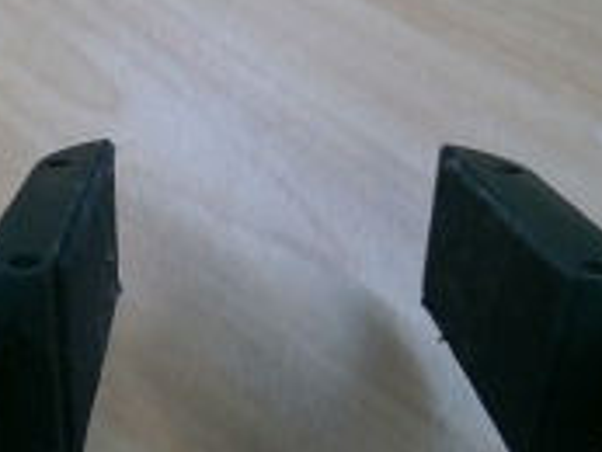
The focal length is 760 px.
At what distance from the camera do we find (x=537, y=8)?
15.0 cm

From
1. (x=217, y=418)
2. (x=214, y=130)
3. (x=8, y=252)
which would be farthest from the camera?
(x=214, y=130)

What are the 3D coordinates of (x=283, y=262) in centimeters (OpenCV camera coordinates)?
(-0.3, 0.6, 12.3)

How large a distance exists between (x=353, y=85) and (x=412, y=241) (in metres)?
0.032

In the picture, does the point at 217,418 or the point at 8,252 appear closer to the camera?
the point at 8,252

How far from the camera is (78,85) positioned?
0.134 m

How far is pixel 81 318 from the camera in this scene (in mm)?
77

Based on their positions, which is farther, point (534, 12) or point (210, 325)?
point (534, 12)

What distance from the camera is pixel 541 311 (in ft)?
0.252

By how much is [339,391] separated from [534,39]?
0.077m

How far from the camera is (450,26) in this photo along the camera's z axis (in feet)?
0.480

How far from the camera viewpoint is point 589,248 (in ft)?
0.252

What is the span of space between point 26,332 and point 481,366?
0.166 feet

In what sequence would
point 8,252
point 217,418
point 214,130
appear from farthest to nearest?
point 214,130 > point 217,418 > point 8,252

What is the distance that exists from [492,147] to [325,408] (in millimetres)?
55

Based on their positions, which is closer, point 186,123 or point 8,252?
point 8,252

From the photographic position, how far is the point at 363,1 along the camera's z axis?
147 millimetres

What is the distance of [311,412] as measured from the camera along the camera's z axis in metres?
0.113

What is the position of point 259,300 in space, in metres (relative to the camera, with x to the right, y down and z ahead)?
(-0.007, 0.012, 0.120)

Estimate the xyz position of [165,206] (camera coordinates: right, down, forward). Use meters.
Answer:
(-0.023, -0.003, 0.125)

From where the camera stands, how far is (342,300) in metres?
0.121

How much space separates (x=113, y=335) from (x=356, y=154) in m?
0.051

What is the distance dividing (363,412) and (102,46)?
0.262ft
